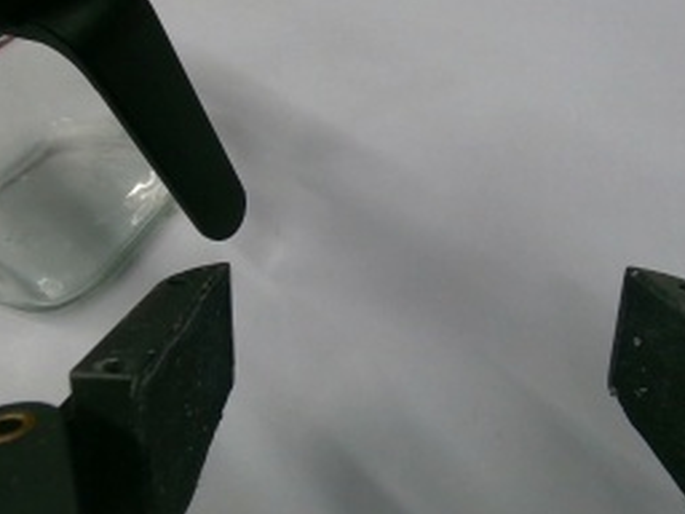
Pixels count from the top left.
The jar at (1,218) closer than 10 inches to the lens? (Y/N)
Y
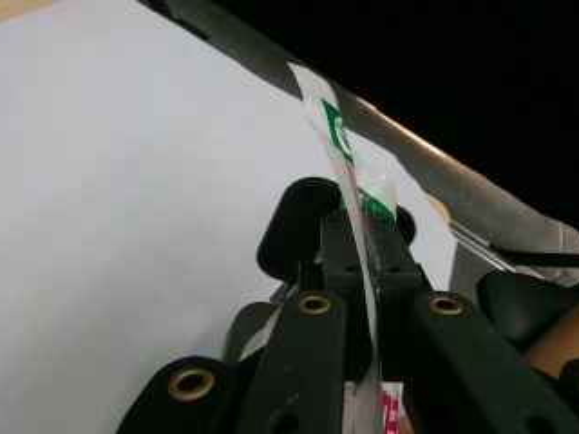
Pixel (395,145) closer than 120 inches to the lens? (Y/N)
Y
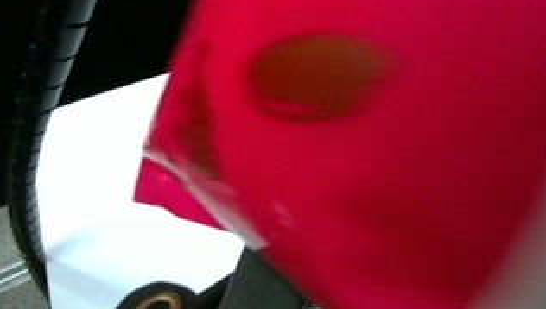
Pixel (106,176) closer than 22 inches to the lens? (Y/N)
Y
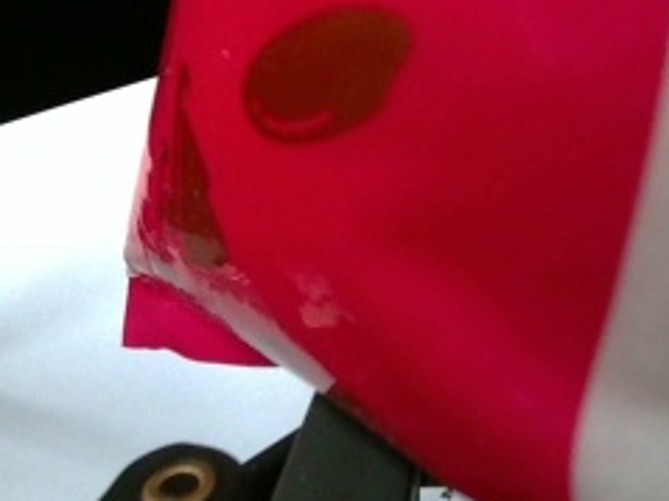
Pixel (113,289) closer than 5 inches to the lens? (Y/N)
N
